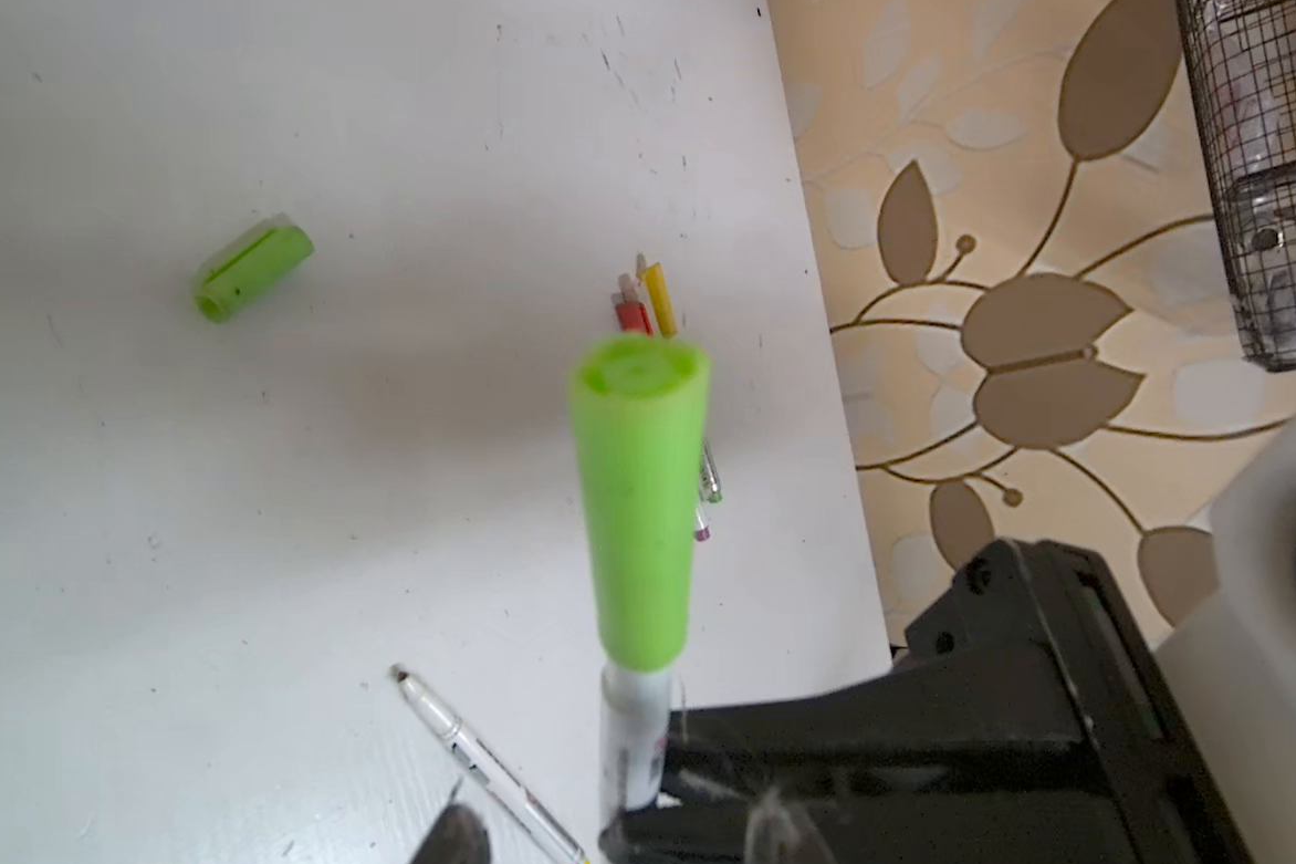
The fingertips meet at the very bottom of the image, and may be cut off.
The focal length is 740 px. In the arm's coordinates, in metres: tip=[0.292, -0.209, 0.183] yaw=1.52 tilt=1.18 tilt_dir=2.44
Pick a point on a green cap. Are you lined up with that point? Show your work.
Green cap: at (263, 254)
Going straight down, the gripper lands at: (79, 788)
Gap right in the picture ≈ 0.013 m
Gap up in the picture ≈ 0.144 m
Picture right, in the arm's axes = (cos(yaw), sin(yaw)) = (cos(1.52), sin(1.52)) = (0.051, 0.999)
Picture up, in the arm's axes = (-sin(yaw), cos(yaw)) = (-0.999, 0.051)
Move = gap right · picture right + gap up · picture up = 0.013 · (0.051, 0.999) + 0.144 · (-0.999, 0.051) = (-0.143, 0.020) m
Goal = tip + move = (0.292, -0.209) + (-0.143, 0.020) = (0.149, -0.189) m
Length of the move = √((-0.143)² + 0.020²) = 0.144 m
Lined up (within 0.02 m)? 0.144 ≥ 0.02, so no
